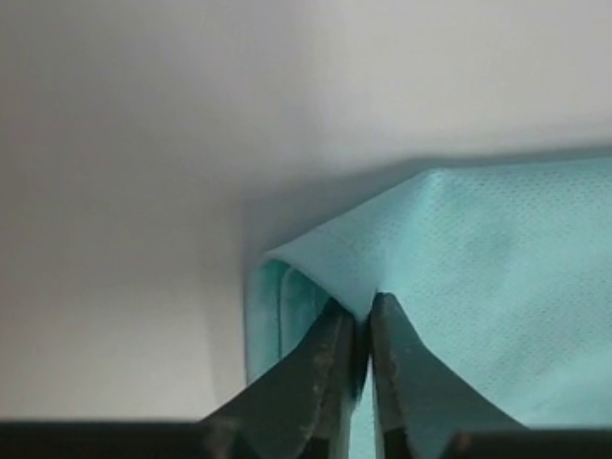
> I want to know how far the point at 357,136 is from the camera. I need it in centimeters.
~14.6 centimeters.
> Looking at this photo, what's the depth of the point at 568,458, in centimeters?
~3.3 centimeters.
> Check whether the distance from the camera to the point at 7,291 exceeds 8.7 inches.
No.
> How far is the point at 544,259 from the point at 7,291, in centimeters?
~12.8 centimeters.
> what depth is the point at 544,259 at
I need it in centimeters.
~17.3 centimeters.
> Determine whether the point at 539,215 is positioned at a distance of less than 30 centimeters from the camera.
Yes.
